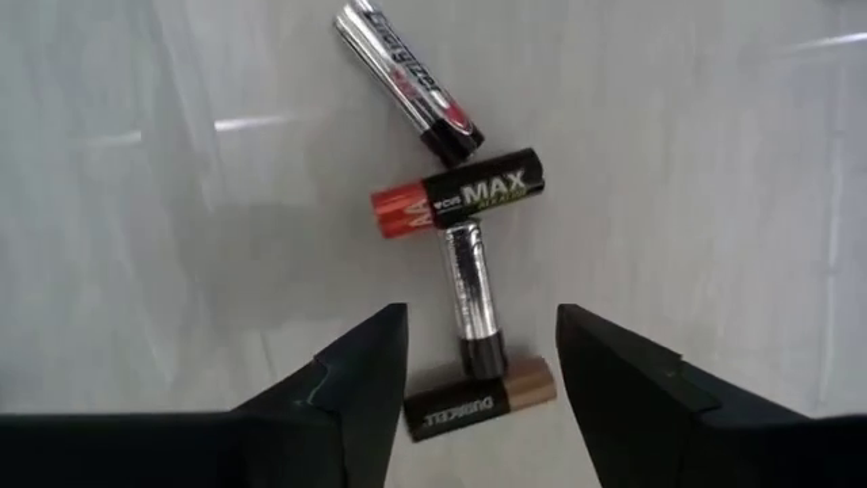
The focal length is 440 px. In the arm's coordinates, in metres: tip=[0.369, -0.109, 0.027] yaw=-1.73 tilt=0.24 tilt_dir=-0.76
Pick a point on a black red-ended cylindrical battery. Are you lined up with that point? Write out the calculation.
Black red-ended cylindrical battery: at (435, 202)
Going straight down, the gripper lands at: (460, 294)
Gap right in the image ≈ -0.009 m
Gap up in the image ≈ 0.028 m
Image right, in the arm's axes = (cos(yaw), sin(yaw)) = (cos(-1.73), sin(-1.73)) = (-0.159, -0.987)
Image up, in the arm's axes = (-sin(yaw), cos(yaw)) = (0.987, -0.159)
Move = gap right × image right + gap up × image up = -0.009 × (-0.159, -0.987) + 0.028 × (0.987, -0.159) = (0.029, 0.004) m
New position = tip + move = (0.369, -0.109) + (0.029, 0.004) = (0.398, -0.105) m
Distance to move = √(0.029² + 0.004²) = 0.029 m
Lined up (within 0.02 m)? 0.029 ≥ 0.02, so no
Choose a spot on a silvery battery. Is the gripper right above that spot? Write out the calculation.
Silvery battery: at (482, 351)
Going straight down, the gripper lands at: (460, 294)
Gap right in the image ≈ 0.007 m
Gap up in the image ≈ -0.018 m
Image right, in the arm's axes = (cos(yaw), sin(yaw)) = (cos(-1.73), sin(-1.73)) = (-0.159, -0.987)
Image up, in the arm's axes = (-sin(yaw), cos(yaw)) = (0.987, -0.159)
Move = gap right × image right + gap up × image up = 0.007 × (-0.159, -0.987) + (-0.018) × (0.987, -0.159) = (-0.019, -0.004) m
New position = tip + move = (0.369, -0.109) + (-0.019, -0.004) = (0.350, -0.113) m
Distance to move = √((-0.019)² + (-0.004)²) = 0.019 m
Lined up (within 0.02 m)? 0.019 < 0.02, so yes
